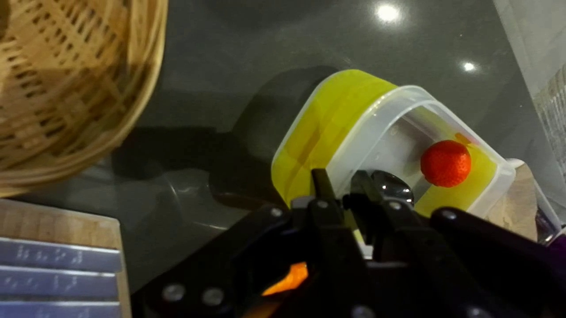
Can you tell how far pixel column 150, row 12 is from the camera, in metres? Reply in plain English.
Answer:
It's 0.103 m away.
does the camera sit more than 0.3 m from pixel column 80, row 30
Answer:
No.
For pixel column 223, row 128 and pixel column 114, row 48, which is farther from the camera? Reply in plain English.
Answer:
Farther: pixel column 223, row 128
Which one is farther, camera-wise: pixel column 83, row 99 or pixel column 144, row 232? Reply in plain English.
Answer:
That would be pixel column 144, row 232.
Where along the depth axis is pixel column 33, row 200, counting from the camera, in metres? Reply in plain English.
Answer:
Roughly 0.186 m from the viewpoint.
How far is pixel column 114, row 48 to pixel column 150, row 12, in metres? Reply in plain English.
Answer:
It's about 0.020 m.
